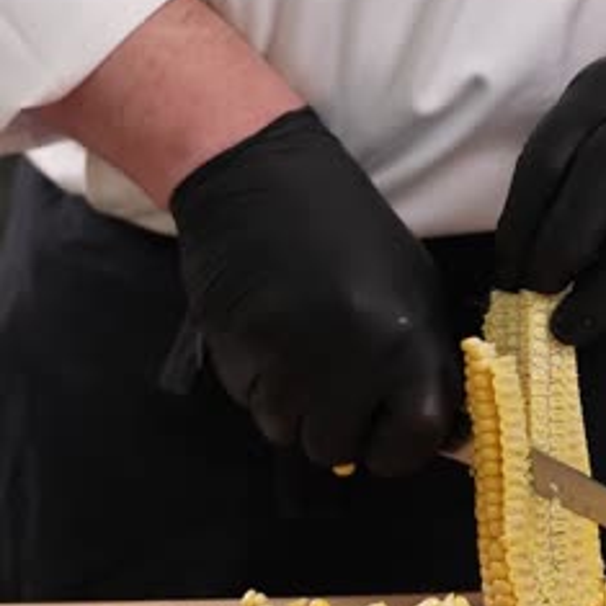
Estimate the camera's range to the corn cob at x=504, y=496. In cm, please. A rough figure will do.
162 centimetres
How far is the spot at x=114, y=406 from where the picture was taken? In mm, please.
1799 millimetres
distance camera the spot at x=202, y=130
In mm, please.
1661 millimetres
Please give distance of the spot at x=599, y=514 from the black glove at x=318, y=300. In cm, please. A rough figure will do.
14 centimetres
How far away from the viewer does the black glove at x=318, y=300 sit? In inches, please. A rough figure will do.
64 inches
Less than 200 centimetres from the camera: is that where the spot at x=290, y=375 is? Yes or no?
yes
